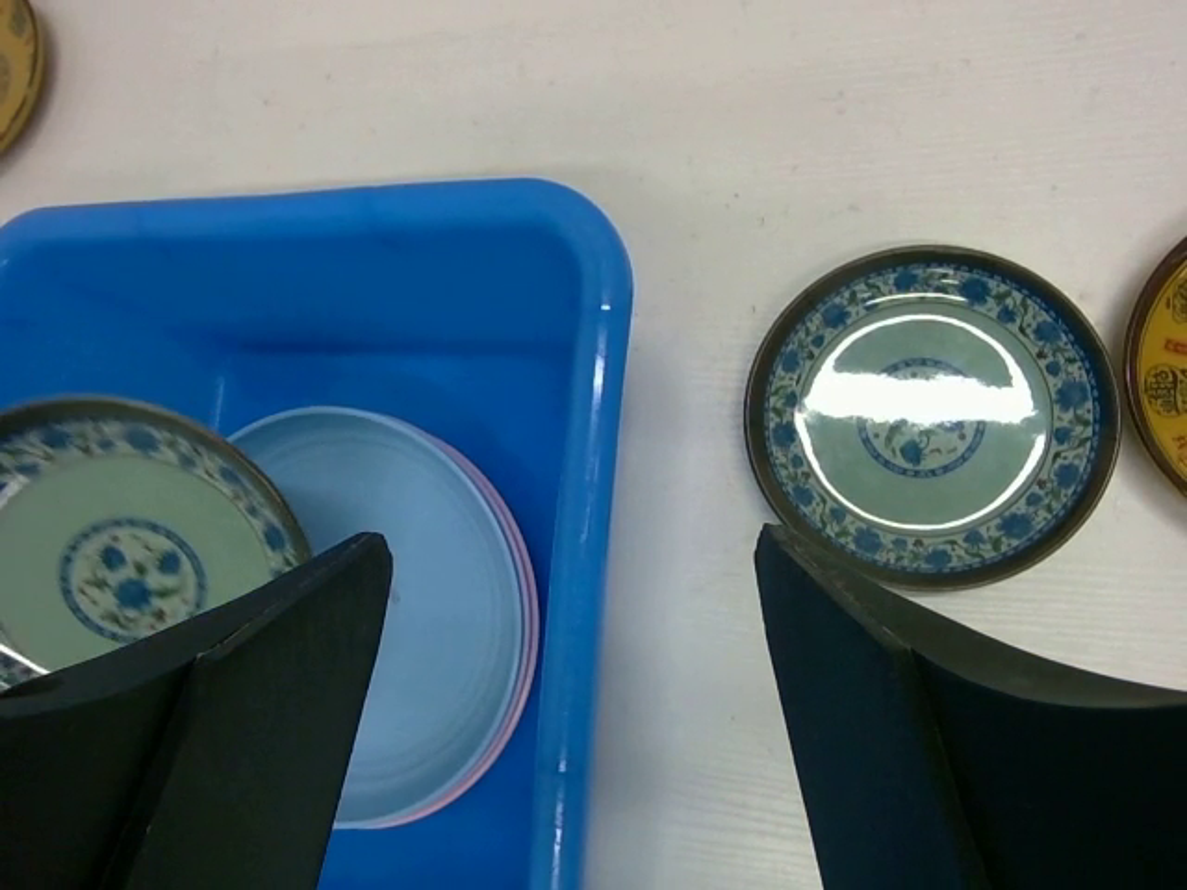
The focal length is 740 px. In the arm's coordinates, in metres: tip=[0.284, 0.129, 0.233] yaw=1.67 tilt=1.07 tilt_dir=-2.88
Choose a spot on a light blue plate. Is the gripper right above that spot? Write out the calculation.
Light blue plate: at (357, 471)
Going straight down, the gripper lands at: (710, 564)
Offset right in the picture ≈ -0.165 m
Offset up in the picture ≈ 0.046 m
Picture right, in the arm's axes = (cos(yaw), sin(yaw)) = (cos(1.67), sin(1.67)) = (-0.099, 0.995)
Picture up, in the arm's axes = (-sin(yaw), cos(yaw)) = (-0.995, -0.099)
Move = offset right · picture right + offset up · picture up = -0.165 · (-0.099, 0.995) + 0.046 · (-0.995, -0.099) = (-0.029, -0.169) m
Goal = tip + move = (0.284, 0.129) + (-0.029, -0.169) = (0.255, -0.040) m
Length of the move = √((-0.029)² + (-0.169)²) = 0.171 m
Lined up (within 0.02 m)? 0.171 ≥ 0.02, so no
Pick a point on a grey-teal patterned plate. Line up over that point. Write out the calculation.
Grey-teal patterned plate: at (933, 421)
Going straight down, the gripper lands at: (710, 564)
Offset right in the picture ≈ 0.101 m
Offset up in the picture ≈ 0.060 m
Picture right, in the arm's axes = (cos(yaw), sin(yaw)) = (cos(1.67), sin(1.67)) = (-0.099, 0.995)
Picture up, in the arm's axes = (-sin(yaw), cos(yaw)) = (-0.995, -0.099)
Move = offset right · picture right + offset up · picture up = 0.101 · (-0.099, 0.995) + 0.060 · (-0.995, -0.099) = (-0.070, 0.095) m
Goal = tip + move = (0.284, 0.129) + (-0.070, 0.095) = (0.214, 0.224) m
Length of the move = √((-0.070)² + 0.095²) = 0.118 m
Lined up to begin with (within 0.02 m)? 0.118 ≥ 0.02, so no
